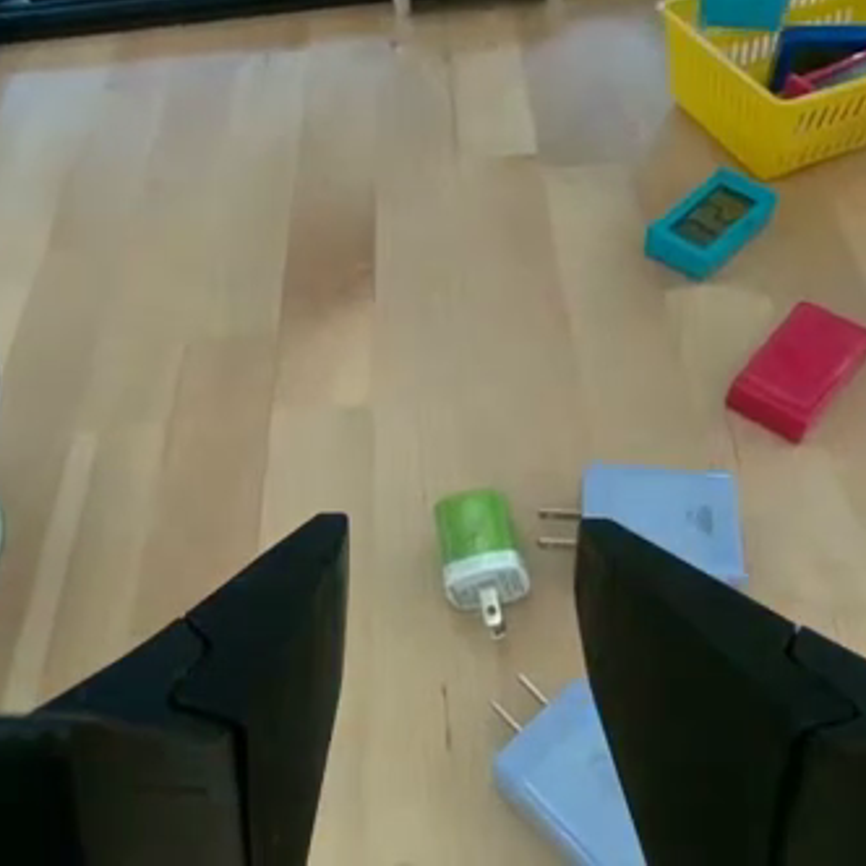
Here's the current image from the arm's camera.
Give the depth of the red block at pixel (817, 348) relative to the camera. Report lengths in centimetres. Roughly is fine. 36 cm
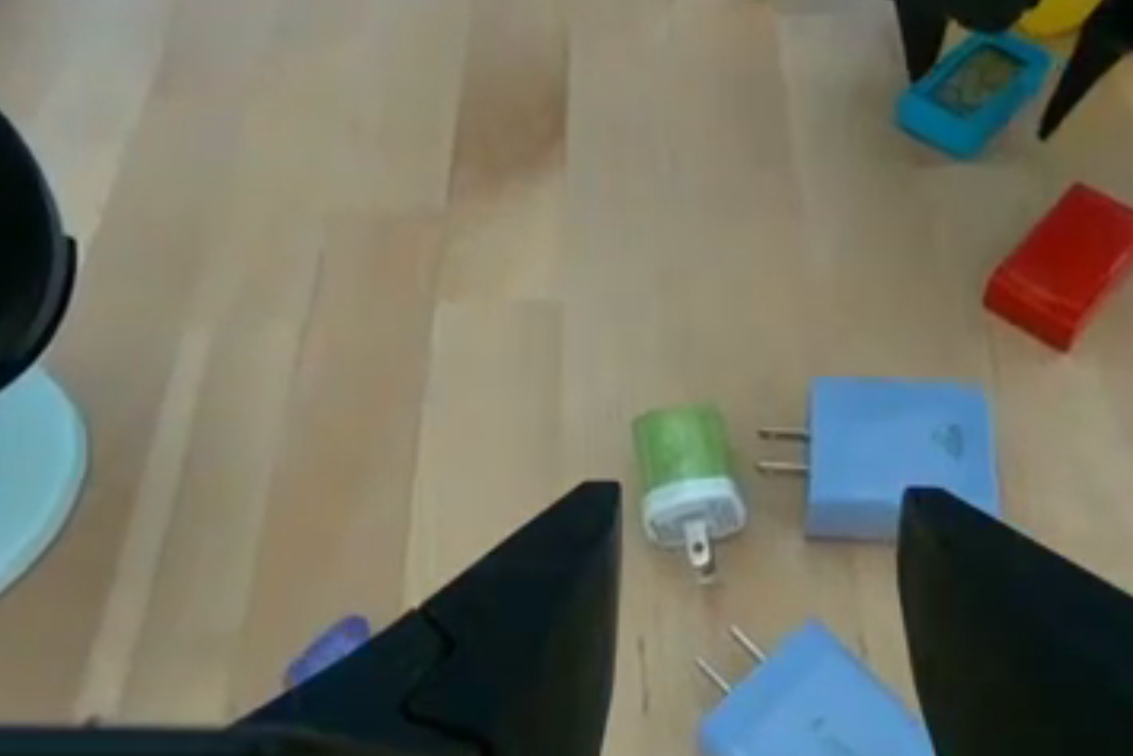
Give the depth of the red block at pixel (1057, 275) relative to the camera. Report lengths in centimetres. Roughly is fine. 36 cm
